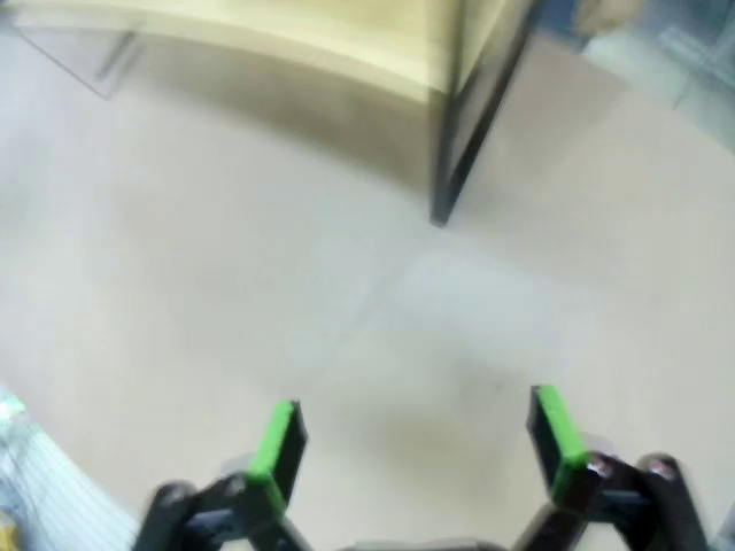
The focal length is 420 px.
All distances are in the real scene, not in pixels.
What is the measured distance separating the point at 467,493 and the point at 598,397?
0.127m

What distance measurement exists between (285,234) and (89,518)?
601 millimetres

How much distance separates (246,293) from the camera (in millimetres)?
331

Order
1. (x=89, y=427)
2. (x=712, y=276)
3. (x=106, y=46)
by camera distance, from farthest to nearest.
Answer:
(x=106, y=46) → (x=89, y=427) → (x=712, y=276)

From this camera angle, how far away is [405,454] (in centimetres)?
29.9

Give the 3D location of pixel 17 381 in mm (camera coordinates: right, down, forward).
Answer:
(-435, 122, 368)

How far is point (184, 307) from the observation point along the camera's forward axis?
1.112 feet

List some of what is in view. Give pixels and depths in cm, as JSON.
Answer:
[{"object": "black shelf leg", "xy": [470, 153], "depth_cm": 31.6}]

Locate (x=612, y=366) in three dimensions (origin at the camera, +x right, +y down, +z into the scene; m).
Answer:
(0.192, 0.066, 0.282)

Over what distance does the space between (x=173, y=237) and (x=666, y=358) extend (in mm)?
441

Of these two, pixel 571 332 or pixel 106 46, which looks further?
pixel 106 46

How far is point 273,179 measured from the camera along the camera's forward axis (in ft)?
1.108

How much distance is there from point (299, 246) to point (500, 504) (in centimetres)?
26.4

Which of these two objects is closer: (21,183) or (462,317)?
(462,317)

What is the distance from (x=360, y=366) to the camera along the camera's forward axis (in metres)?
0.312

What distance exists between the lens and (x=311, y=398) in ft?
1.033

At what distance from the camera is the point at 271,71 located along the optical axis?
35.0 cm

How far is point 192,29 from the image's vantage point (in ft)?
0.578
